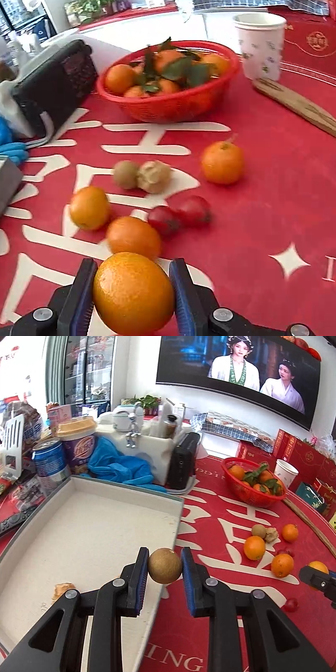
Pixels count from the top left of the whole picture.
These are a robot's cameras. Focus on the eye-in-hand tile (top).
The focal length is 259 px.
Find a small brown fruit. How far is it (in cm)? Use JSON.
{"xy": [125, 174], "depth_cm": 22.2}
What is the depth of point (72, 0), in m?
1.628
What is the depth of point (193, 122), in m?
0.272
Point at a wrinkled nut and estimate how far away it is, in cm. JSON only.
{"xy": [154, 175], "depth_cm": 20.7}
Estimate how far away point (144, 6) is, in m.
1.423
